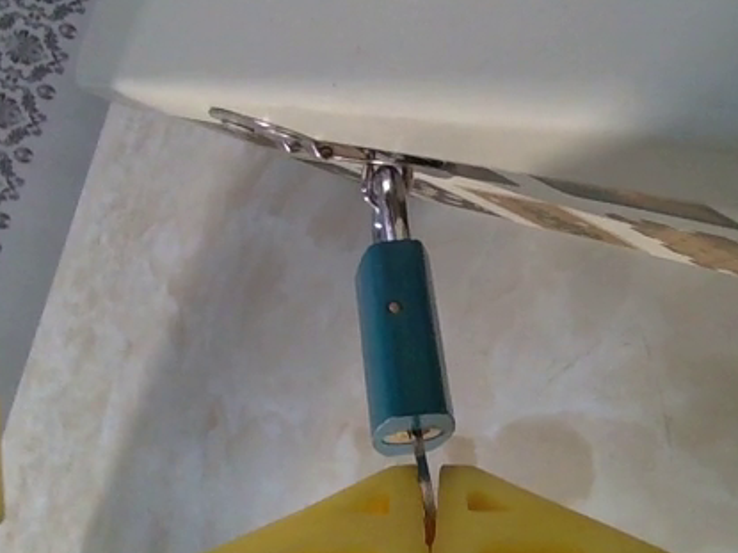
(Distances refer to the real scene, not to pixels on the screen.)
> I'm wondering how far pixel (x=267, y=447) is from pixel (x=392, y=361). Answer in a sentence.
The distance of pixel (x=392, y=361) from pixel (x=267, y=447) is about 14.3 cm.
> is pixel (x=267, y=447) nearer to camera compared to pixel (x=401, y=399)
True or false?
false
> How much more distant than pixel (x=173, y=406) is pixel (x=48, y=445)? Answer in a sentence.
The distance from the camera to pixel (x=48, y=445) exceeds that to pixel (x=173, y=406) by 14.5 cm.
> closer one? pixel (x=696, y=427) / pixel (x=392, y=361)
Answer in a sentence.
Pixel (x=696, y=427) and pixel (x=392, y=361) differ in depth, and the closer of them is pixel (x=392, y=361).
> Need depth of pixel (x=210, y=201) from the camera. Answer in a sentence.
The camera sees pixel (x=210, y=201) at a depth of 32.5 cm.
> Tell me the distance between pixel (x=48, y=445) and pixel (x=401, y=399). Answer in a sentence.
The distance separating pixel (x=48, y=445) and pixel (x=401, y=399) is roughly 41.1 cm.
